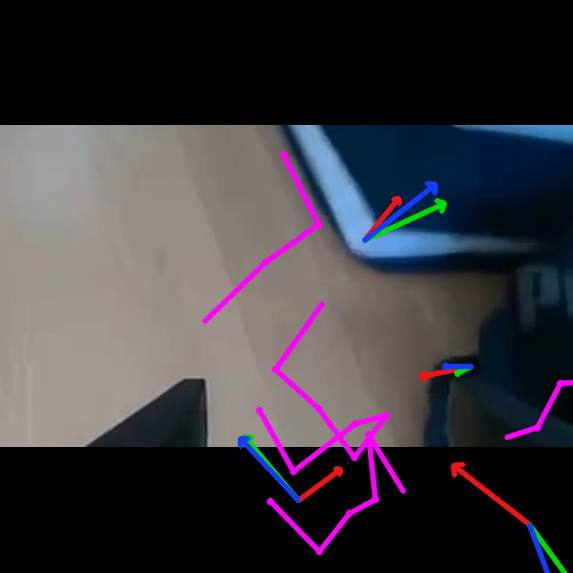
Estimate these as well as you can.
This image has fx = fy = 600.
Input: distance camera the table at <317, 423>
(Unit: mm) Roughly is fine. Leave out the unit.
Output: 234
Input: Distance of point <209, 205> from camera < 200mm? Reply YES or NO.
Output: NO
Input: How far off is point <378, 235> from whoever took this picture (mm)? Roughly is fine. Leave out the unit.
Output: 281
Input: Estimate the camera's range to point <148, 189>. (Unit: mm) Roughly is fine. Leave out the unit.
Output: 282
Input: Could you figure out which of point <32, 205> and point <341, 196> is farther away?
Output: point <341, 196>
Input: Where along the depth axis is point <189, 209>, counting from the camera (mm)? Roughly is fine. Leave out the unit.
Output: 283
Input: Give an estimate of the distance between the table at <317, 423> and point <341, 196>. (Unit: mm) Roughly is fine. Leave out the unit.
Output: 120
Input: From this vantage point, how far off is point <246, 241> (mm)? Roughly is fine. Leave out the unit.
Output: 285
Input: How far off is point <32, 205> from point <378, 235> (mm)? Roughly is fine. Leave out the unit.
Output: 153
